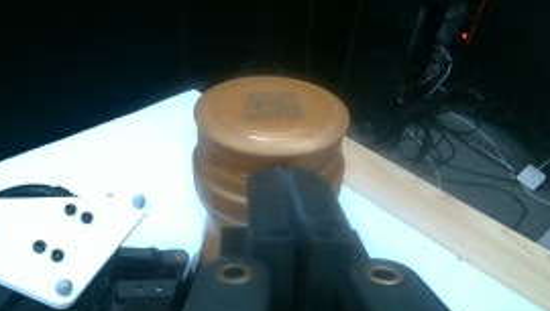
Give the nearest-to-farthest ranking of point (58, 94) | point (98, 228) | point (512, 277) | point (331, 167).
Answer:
point (331, 167) < point (98, 228) < point (512, 277) < point (58, 94)

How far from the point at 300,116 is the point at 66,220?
10.5 cm

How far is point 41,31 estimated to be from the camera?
0.73m

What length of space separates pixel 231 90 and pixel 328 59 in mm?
1530

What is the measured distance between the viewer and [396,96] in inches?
65.88

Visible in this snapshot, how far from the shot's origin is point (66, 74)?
0.80 meters

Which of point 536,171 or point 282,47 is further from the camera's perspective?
point 536,171

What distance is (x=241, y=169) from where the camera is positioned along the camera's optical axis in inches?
4.08

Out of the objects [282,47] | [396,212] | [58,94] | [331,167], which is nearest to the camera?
[331,167]

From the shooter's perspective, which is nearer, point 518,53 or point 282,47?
point 282,47

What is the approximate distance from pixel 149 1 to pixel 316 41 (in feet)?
2.54

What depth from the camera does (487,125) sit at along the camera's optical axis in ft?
6.17

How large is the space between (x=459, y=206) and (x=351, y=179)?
0.12 metres

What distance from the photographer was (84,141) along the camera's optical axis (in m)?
0.50

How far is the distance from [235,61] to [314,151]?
4.200 feet

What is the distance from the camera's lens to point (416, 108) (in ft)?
5.89

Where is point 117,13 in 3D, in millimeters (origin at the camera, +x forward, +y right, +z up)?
(812, -289, 260)

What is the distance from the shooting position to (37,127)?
804 millimetres

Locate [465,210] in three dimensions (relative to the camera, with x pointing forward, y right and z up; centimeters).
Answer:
(48.1, 20.2, -5.9)

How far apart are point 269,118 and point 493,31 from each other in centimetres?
189.6

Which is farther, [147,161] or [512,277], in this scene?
[147,161]

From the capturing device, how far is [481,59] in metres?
1.83

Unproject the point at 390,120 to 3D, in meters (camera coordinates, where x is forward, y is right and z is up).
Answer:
(1.717, 0.430, 0.128)
